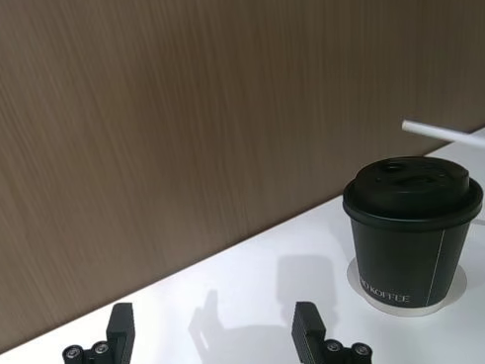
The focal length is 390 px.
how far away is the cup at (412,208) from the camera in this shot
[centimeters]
23.9cm
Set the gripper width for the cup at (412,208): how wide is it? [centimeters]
8.2cm
